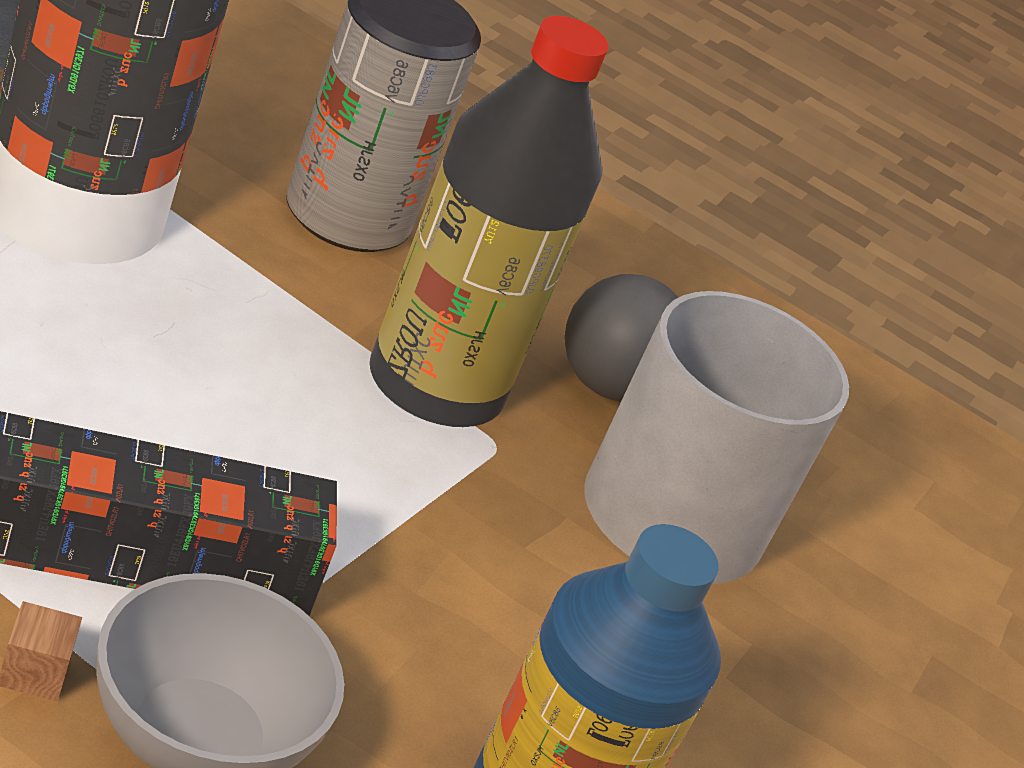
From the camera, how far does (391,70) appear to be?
39.07 inches

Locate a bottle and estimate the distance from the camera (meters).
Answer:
(495, 235), 0.912 meters

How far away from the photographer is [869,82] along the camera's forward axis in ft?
10.608

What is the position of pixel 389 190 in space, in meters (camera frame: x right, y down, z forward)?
(-0.060, -0.094, 1.035)

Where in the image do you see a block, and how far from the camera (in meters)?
[39,651], 0.764 meters

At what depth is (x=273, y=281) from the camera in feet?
3.342

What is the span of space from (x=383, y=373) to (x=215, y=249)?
11.2 cm

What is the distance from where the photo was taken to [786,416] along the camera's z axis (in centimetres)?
97.4

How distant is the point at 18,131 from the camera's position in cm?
94.9

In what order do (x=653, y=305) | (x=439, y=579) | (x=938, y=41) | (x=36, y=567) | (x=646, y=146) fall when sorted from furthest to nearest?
1. (x=938, y=41)
2. (x=646, y=146)
3. (x=653, y=305)
4. (x=439, y=579)
5. (x=36, y=567)

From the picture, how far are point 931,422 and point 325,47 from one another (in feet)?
1.303

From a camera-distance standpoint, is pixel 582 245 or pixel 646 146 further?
pixel 646 146

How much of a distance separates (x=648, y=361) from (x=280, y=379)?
16.9 centimetres

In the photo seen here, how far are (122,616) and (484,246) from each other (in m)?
0.241

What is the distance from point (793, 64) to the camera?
3.195 metres

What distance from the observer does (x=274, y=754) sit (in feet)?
2.431

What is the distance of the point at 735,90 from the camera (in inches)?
120.80

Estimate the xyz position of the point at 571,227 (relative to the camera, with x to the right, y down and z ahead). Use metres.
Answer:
(0.026, -0.068, 0.923)
